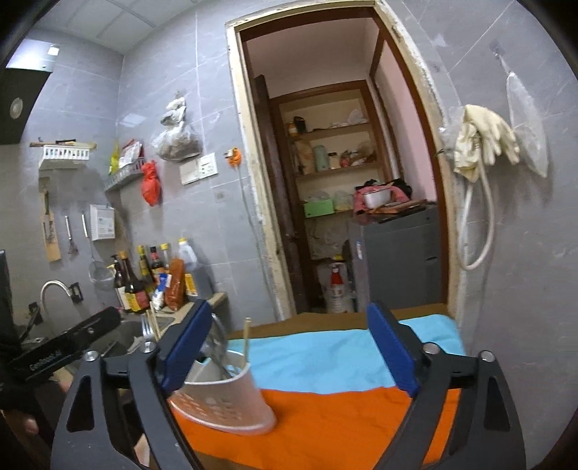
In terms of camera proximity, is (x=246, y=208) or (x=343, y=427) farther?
(x=246, y=208)

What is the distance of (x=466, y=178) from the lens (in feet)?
1.880

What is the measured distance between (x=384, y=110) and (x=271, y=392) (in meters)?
2.029

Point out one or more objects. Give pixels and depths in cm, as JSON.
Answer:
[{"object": "spoon", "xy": [217, 340], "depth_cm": 25.1}, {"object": "caddy", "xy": [224, 397], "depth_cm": 20.6}, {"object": "chopstick", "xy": [247, 336], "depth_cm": 23.0}]

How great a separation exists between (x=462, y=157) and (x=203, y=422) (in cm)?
86.9

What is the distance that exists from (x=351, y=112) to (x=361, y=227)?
1.338 metres

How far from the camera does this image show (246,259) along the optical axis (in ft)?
2.710

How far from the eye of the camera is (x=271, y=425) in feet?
0.771

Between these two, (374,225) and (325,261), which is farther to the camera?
(325,261)

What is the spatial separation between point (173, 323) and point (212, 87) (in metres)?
0.912

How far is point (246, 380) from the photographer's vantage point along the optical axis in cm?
21.4

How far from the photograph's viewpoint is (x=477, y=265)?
558 millimetres

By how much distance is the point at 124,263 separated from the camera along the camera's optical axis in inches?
28.76

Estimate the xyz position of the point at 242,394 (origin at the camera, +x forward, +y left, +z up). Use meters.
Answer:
(0.210, 0.052, -0.177)

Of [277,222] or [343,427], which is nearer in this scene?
[343,427]

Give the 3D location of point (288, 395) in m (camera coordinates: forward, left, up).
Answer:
(0.299, -0.002, -0.249)

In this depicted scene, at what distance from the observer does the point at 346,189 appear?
1.975 meters

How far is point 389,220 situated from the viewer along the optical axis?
3.420 feet
